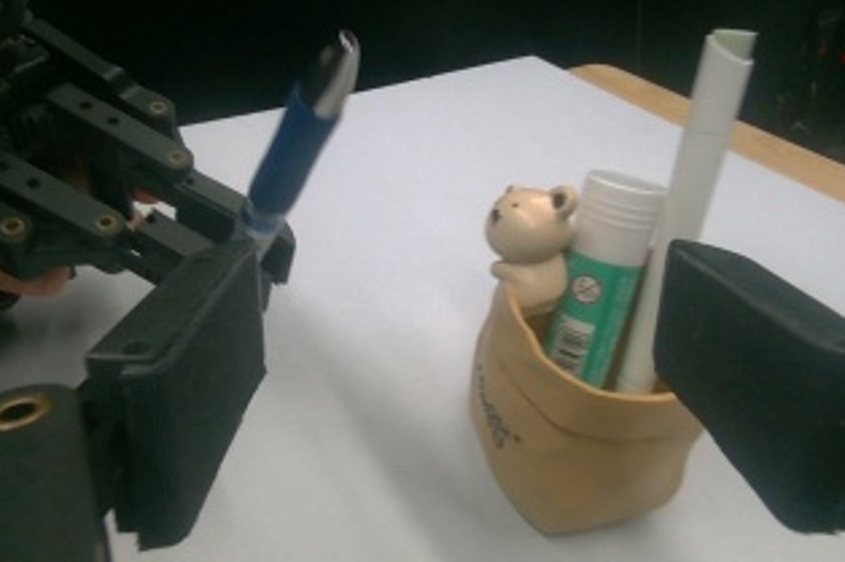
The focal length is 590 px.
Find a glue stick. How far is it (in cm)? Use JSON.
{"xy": [601, 270], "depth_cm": 18.9}
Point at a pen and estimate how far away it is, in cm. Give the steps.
Pixel: (300, 135)
Opposite edges: (277, 129), (321, 149)
Span in the image = sqrt((321 - 277)^2 + (149 - 129)^2) = 48 px
Actual span: about 1.1 cm
Depth = focal length * actual span / span in the image = 590 * 1.1 / 48 = 13.5 cm
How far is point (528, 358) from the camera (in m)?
0.169
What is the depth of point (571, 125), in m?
0.463
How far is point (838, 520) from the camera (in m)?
0.070
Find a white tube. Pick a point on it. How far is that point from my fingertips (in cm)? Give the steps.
Where the fingertips would meet: at (445, 273), depth: about 11.2 cm
White tube: at (692, 200), depth: about 17.7 cm
Ahead = object depth - fingertip depth = 17.7 - 11.2 = 6.5 cm
Right of the fingertips: about 8.1 cm
Down from the fingertips: about -1.8 cm
Total distance = sqrt(ahead^2 + right^2 + down^2) = sqrt(6.5^2 + 8.1^2 + (-1.8)^2) = 10.5 cm
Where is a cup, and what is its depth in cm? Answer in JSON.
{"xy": [561, 455], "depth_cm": 17.4}
